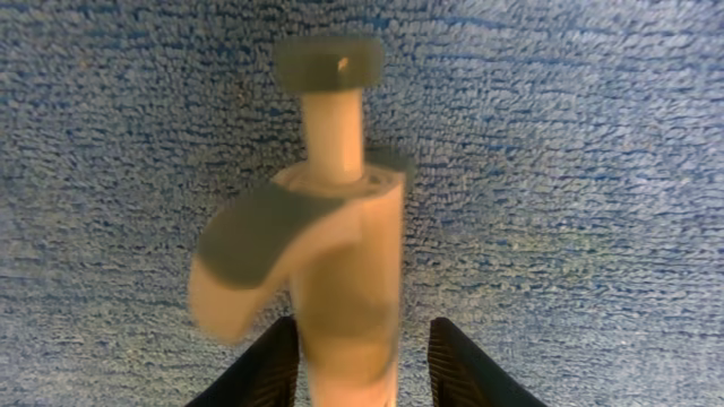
1. Depth-wise, which is further back, pixel [85, 331] or the grey plunger @ [329, 62]?
pixel [85, 331]
2. Compared with pixel [138, 322], is the pipette @ [344, 282] farther from the camera?
no
3. In this picture, how far from the camera is the cloth @ [588, 170]? No need to be exact.
~0.10m
4. Between pixel [319, 318] and pixel [672, 349], which is nearer the lens?
pixel [319, 318]
